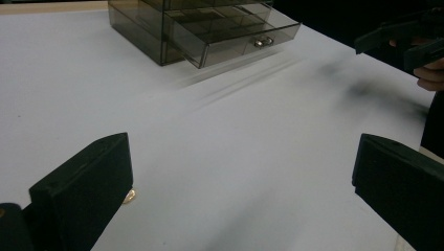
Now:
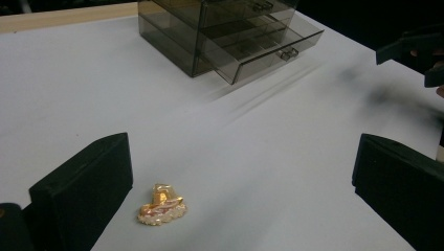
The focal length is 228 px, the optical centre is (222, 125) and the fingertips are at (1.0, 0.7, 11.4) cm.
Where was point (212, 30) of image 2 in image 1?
[180, 15]
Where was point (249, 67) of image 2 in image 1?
[218, 51]
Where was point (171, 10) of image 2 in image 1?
out of view
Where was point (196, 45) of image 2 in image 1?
[162, 28]
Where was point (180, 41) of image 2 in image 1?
[149, 27]
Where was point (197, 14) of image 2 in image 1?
out of view
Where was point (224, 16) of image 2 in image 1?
[192, 1]
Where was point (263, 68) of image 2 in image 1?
[235, 56]
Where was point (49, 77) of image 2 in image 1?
out of view
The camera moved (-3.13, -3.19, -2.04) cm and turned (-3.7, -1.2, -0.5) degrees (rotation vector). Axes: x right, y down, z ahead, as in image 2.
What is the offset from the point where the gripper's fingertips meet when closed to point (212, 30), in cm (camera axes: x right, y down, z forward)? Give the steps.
Same point in image 1: (180, 15)
Lens distortion: small
With the camera's turn undone = (180, 15) rotated by (3.7, 1.2, 0.5) degrees = (185, -4)
Shift in y = -4 - 30 = -34 px
Pixels from centre = -4 - 125 = -129 px
Depth = (focal length * move down - pixels from centre * move ahead) / shift = (228 * (-3.19) - (-129) * (-2.04)) / (-34) = (-727.32 - 263.16) / (-34) = -990.48 / (-34) = 29.1 cm
Right of the camera = (x - centre x) * depth / focal length = (212 - 222) * 29.1 / 228 = -1.3 cm
Down from the camera = (y - centre y) * depth / focal length = (30 - 125) * 29.1 / 228 = -12.1 cm
From the fingertips = (right, down, depth) - fingertips = (-1.3, -12.1, 29.1) - (1.0, 0.7, 11.4) = (-2.3, -12.8, 17.7) cm
Would the fingertips close on that exact spot? no
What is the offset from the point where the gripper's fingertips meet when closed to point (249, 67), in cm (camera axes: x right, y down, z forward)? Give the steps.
Same point in image 1: (218, 51)
Lens distortion: small
With the camera's turn undone = (218, 51) rotated by (3.7, 1.2, 0.5) degrees = (223, 34)
Shift in y = 34 - 67 = -33 px
Pixels from centre = 34 - 125 = -91 px
Depth = (focal length * move down - pixels from centre * move ahead) / shift = (228 * (-3.19) - (-91) * (-2.04)) / (-33) = (-727.32 - 185.64) / (-33) = -912.96 / (-33) = 27.7 cm
Right of the camera = (x - centre x) * depth / focal length = (249 - 222) * 27.7 / 228 = 3.3 cm
Down from the camera = (y - centre y) * depth / focal length = (67 - 125) * 27.7 / 228 = -7.0 cm
From the fingertips = (right, down, depth) - fingertips = (3.3, -7.0, 27.7) - (1.0, 0.7, 11.4) = (2.3, -7.7, 16.3) cm
Would the fingertips close on that exact spot? no
